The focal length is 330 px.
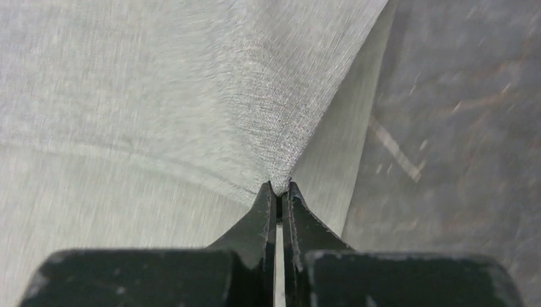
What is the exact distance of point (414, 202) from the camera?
22.6 cm

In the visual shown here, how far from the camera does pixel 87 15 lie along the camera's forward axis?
27.0 centimetres

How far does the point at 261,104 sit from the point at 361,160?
0.310 feet

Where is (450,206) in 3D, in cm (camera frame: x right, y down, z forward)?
(12.3, 3.6, 22.2)

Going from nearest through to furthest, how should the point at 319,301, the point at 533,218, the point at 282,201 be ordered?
the point at 319,301
the point at 282,201
the point at 533,218

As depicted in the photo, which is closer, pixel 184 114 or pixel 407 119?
pixel 407 119

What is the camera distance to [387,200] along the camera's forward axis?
0.228 m

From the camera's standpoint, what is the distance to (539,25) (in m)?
0.222

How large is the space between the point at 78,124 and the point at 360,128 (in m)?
0.215

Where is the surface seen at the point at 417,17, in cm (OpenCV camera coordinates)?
(10.6, -9.8, 23.4)

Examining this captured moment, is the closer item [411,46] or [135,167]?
[411,46]

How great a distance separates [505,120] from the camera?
22.1 centimetres

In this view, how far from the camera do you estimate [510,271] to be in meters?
0.214

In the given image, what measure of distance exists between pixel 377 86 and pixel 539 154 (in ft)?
0.387

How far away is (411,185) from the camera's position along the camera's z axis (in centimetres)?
22.7

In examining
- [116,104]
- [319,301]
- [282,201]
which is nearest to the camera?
[319,301]

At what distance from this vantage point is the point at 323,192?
234 mm

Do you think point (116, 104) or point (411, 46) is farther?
point (116, 104)

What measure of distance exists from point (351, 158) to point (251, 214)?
0.145 metres

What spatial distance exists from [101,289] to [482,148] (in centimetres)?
24.9

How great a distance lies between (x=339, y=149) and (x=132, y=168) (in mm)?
155

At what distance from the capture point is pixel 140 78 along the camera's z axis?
0.851ft

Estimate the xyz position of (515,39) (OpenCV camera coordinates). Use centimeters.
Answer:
(17.1, -7.9, 22.3)
